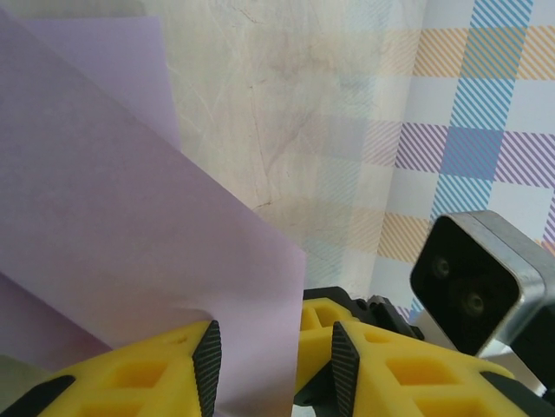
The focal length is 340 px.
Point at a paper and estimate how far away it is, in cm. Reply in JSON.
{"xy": [124, 236], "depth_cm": 7.8}
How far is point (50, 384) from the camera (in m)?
0.06
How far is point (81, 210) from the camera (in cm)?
7.2
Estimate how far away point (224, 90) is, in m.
0.12
